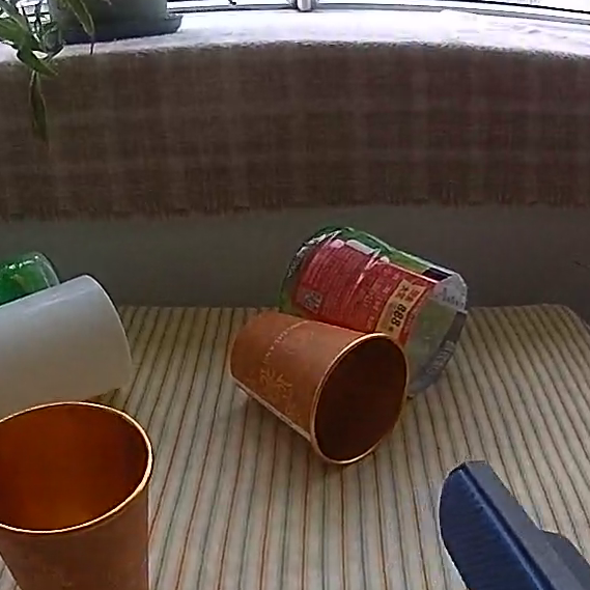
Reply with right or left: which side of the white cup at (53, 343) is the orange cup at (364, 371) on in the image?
right
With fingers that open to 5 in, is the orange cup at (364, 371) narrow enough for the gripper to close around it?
yes
